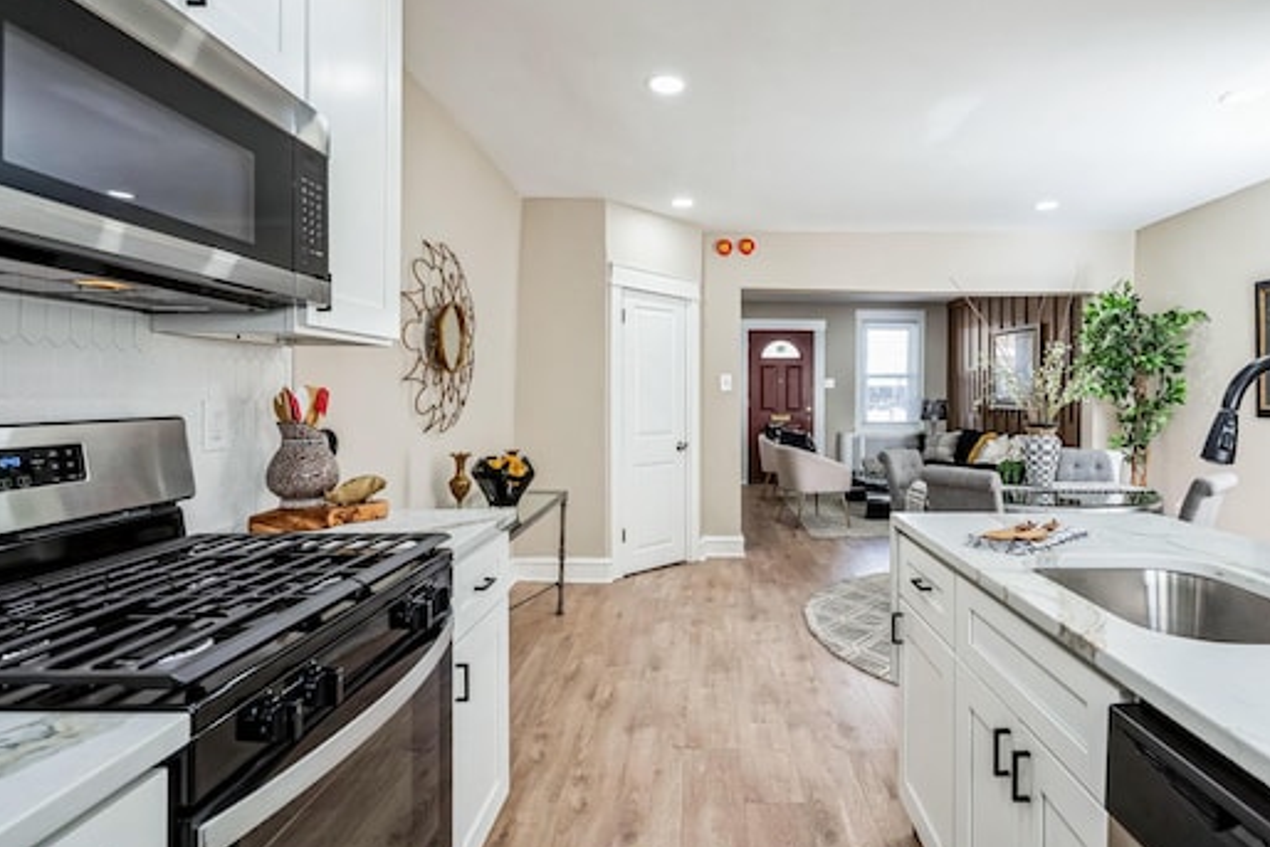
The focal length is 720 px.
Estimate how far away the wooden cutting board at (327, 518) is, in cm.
177.0
